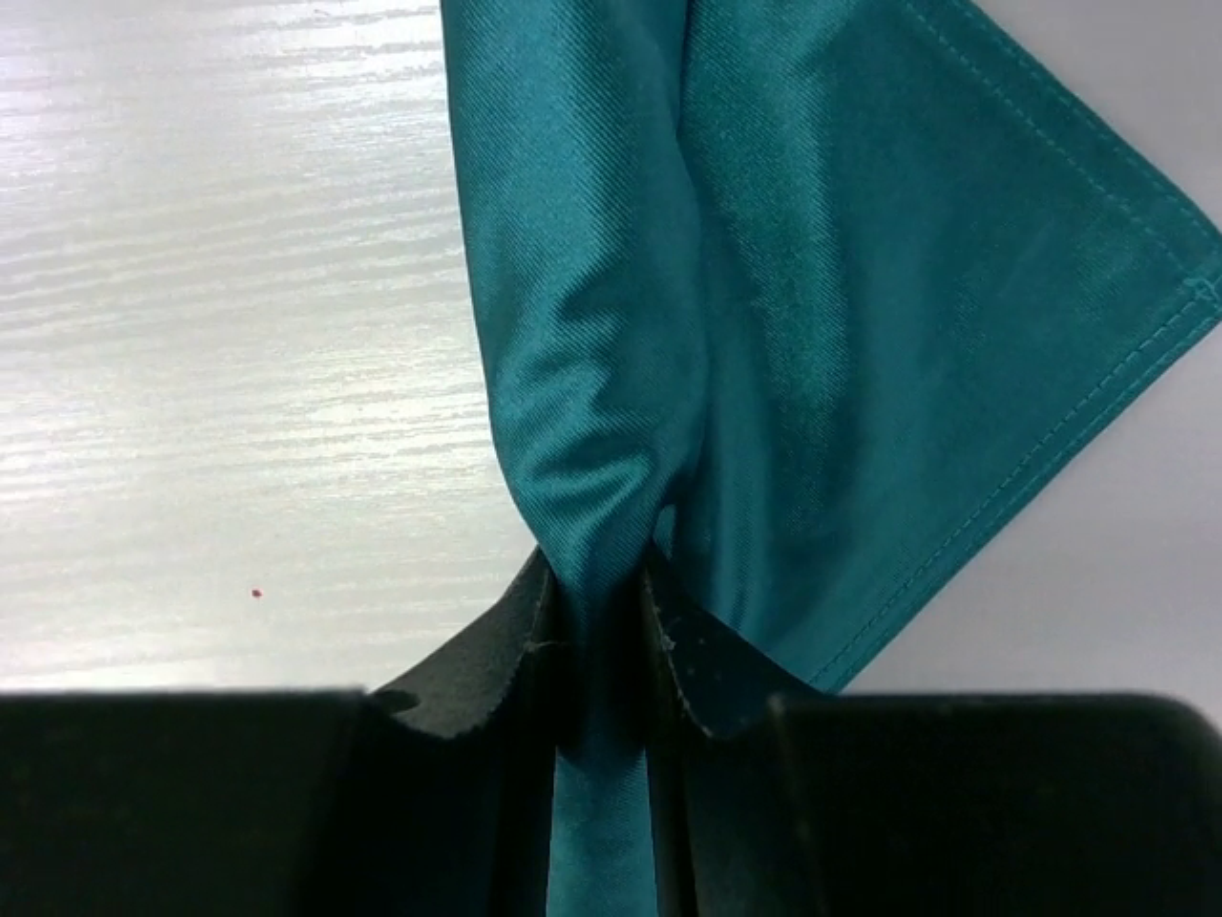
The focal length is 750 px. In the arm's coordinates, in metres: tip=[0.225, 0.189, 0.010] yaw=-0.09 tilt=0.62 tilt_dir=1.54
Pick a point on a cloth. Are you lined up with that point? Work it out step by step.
Cloth: pixel (821, 276)
Spot straight below the gripper: (597, 564)
Offset right in the image ~ 0.040 m
Offset up in the image ~ 0.055 m
Image right, in the arm's axes = (cos(yaw), sin(yaw)) = (cos(-0.09), sin(-0.09)) = (0.996, -0.090)
Image up, in the arm's axes = (-sin(yaw), cos(yaw)) = (0.090, 0.996)
Move = offset right * image right + offset up * image up = 0.040 * (0.996, -0.090) + 0.055 * (0.090, 0.996) = (0.045, 0.051) m
New position = tip + move = (0.225, 0.189) + (0.045, 0.051) = (0.270, 0.240) m
Distance to move = sqrt(0.045**2 + 0.051**2) = 0.068 m
Lined up (within 0.02 m)? 0.068 >= 0.02, so no
